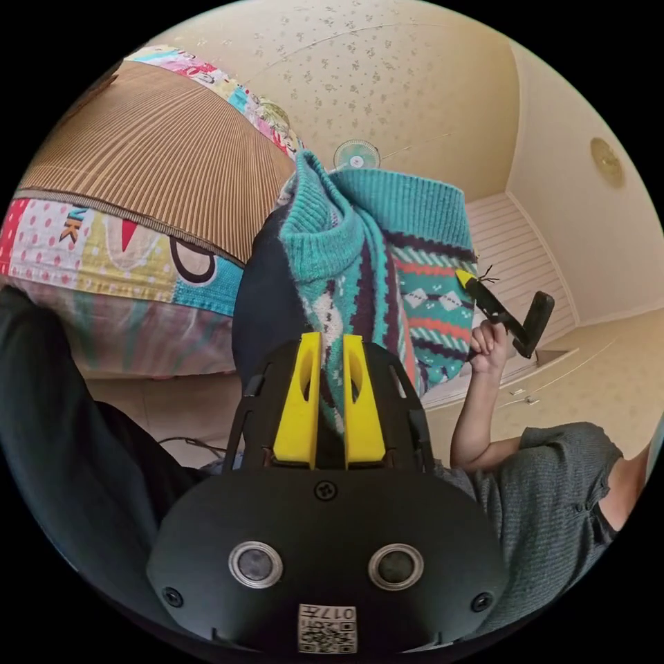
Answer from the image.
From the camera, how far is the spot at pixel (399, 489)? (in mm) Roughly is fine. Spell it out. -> forty-five millimetres
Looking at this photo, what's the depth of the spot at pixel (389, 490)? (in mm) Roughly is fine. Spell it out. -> forty-six millimetres
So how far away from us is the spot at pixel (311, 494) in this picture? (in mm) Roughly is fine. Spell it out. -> forty-five millimetres
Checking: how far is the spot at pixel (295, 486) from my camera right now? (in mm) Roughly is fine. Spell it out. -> forty-seven millimetres
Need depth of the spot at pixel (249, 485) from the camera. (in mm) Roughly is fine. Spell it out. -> forty-five millimetres
